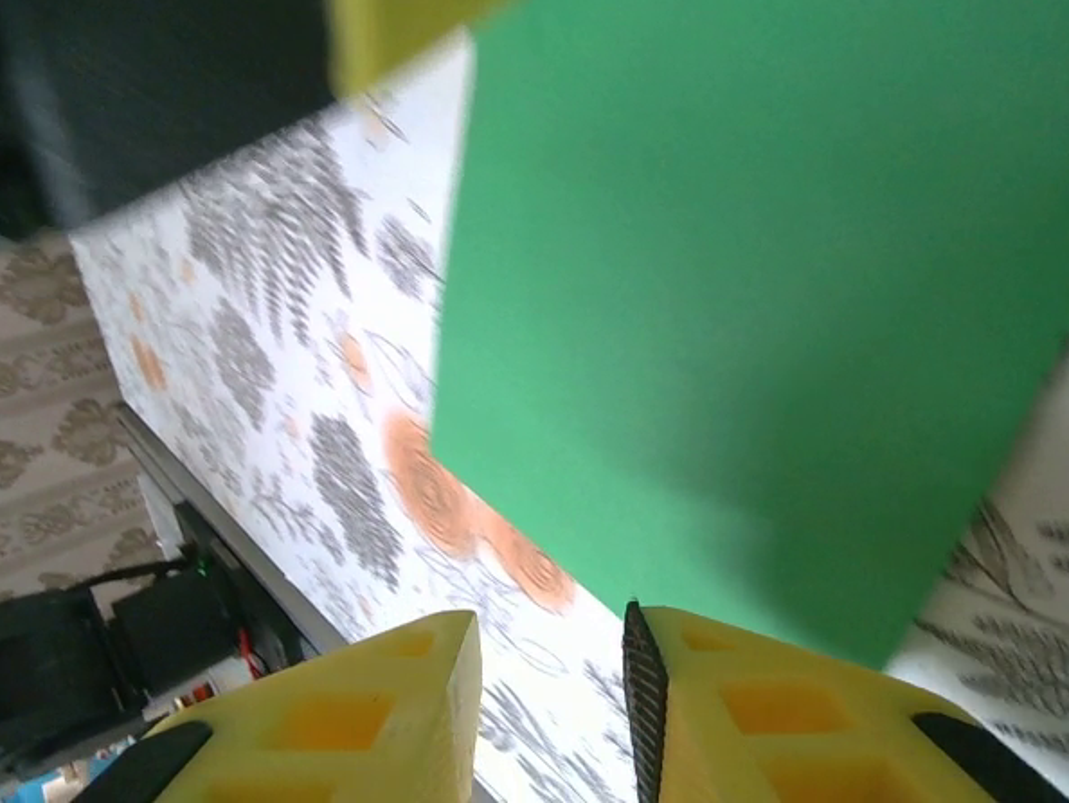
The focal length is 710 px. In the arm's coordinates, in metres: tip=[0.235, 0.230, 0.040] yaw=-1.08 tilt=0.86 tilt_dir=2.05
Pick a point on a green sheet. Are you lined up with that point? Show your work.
Green sheet: pixel (789, 204)
Where the gripper would land if lowered vertically: (707, 535)
Offset right in the picture ≈ 0.008 m
Offset up in the picture ≈ 0.053 m
Picture right, in the arm's axes = (cos(yaw), sin(yaw)) = (cos(-1.08), sin(-1.08)) = (0.471, -0.882)
Picture up, in the arm's axes = (-sin(yaw), cos(yaw)) = (0.882, 0.471)
Move = offset right × picture right + offset up × picture up = 0.008 × (0.471, -0.882) + 0.053 × (0.882, 0.471) = (0.051, 0.018) m
New position = tip + move = (0.235, 0.230) + (0.051, 0.018) = (0.286, 0.248) m
Distance to move = √(0.051² + 0.018²) = 0.054 m
Lined up (within 0.02 m)? 0.054 ≥ 0.02, so no
